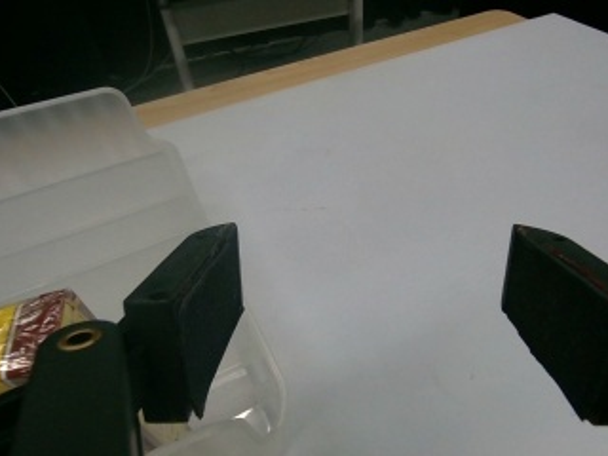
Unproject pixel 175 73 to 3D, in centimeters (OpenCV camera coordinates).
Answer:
(-51.6, -62.8, 170.9)

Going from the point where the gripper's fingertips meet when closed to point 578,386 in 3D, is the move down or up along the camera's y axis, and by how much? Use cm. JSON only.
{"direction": "down", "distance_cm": 2.2}

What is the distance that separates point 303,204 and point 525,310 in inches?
9.22

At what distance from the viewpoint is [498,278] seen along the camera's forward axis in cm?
25.3

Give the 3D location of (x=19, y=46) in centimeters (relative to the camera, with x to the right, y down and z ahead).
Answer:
(-90.1, -57.8, 137.6)

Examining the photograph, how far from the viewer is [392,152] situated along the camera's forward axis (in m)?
0.349

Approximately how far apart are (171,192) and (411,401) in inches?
7.75

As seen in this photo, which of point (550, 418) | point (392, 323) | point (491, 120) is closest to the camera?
point (550, 418)

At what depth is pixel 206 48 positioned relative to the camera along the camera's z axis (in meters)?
1.820

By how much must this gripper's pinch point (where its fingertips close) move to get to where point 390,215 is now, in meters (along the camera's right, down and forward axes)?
(0.045, -0.017, 0.186)

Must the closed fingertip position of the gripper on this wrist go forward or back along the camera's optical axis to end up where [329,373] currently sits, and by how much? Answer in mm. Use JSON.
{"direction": "forward", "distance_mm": 110}

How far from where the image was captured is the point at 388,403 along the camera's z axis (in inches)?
8.19

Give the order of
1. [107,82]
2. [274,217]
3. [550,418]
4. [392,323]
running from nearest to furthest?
[550,418] → [392,323] → [274,217] → [107,82]

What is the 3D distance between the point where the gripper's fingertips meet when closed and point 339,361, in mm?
132

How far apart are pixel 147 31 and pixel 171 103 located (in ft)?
4.296

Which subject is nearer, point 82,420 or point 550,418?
point 82,420

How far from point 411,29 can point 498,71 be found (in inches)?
71.99

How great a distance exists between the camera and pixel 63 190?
25.4 centimetres

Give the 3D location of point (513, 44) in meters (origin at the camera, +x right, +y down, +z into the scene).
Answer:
(0.254, -0.222, 0.478)

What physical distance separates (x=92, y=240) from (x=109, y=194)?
0.047 meters

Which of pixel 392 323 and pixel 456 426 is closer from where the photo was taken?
pixel 456 426

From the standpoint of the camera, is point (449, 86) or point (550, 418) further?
point (449, 86)

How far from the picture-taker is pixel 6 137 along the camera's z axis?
0.260 metres

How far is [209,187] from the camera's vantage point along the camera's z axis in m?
0.336

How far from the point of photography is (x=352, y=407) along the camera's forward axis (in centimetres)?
20.9

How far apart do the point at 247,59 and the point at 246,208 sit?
172.8 cm

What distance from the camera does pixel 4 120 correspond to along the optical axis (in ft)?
0.835
